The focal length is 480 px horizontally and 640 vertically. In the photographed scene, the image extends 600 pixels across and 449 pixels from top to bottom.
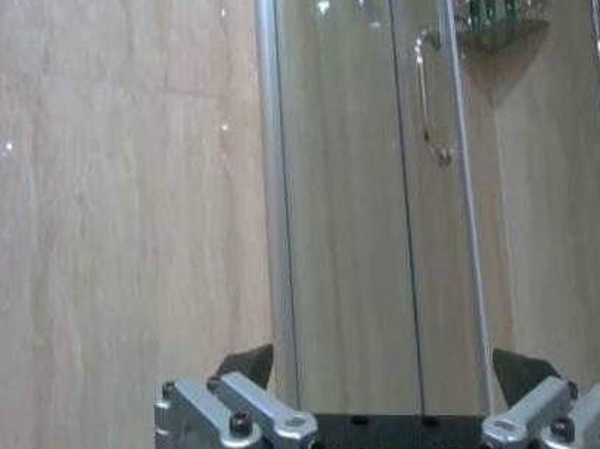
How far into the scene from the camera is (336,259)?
909 mm

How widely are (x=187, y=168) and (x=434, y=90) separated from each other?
1.649 ft

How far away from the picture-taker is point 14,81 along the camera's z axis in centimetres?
83.7

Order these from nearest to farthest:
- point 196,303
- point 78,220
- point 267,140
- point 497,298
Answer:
point 78,220, point 196,303, point 267,140, point 497,298

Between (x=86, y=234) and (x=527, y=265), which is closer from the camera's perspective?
(x=86, y=234)

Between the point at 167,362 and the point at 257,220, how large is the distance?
275mm

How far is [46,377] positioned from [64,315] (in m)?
0.075

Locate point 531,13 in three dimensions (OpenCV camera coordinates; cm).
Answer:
(70.1, -48.1, 136.7)

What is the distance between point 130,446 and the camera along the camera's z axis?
877 millimetres

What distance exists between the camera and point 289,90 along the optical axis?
1060 mm

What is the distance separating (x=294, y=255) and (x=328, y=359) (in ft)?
0.619

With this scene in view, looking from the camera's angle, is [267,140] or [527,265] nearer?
[267,140]

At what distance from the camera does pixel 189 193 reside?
0.968 metres

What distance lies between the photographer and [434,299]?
0.705 meters

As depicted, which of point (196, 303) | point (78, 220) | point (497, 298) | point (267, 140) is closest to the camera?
point (78, 220)

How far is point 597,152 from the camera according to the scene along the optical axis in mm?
1239

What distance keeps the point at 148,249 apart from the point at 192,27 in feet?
1.152

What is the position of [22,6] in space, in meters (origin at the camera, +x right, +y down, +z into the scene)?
(-0.459, -0.275, 0.854)

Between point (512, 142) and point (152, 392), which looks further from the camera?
point (512, 142)

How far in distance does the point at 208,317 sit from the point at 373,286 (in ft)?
1.124

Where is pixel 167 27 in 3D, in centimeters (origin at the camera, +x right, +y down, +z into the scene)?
(-25.8, -29.3, 97.6)

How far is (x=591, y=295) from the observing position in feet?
4.124

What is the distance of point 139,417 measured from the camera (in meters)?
0.888
